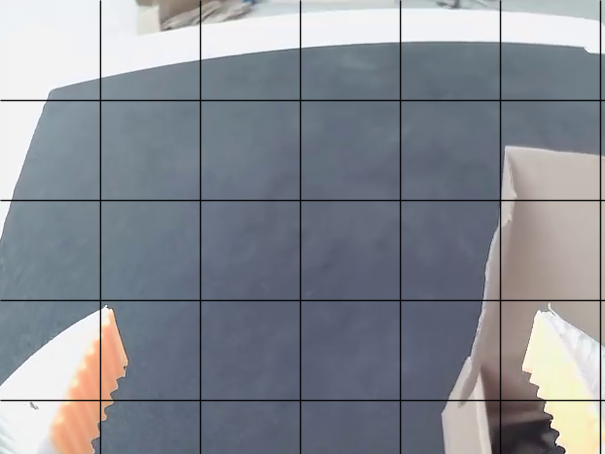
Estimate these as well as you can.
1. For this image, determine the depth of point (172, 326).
about 16.8 inches
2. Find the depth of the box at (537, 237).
about 10.8 inches
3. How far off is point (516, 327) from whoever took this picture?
about 11.4 inches
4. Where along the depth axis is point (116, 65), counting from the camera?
about 30.4 inches
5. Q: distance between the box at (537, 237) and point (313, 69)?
about 20.4 inches
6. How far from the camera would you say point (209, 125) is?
about 24.7 inches
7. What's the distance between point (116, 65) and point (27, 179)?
about 11.2 inches
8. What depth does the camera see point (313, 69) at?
about 28.6 inches
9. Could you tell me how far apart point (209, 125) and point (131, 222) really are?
about 6.8 inches
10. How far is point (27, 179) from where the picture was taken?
about 22.5 inches
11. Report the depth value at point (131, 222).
about 20.2 inches
